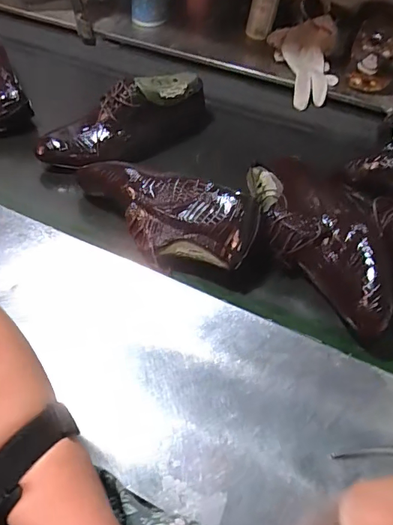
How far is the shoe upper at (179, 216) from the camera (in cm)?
56.5
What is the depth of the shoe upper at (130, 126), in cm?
69.3
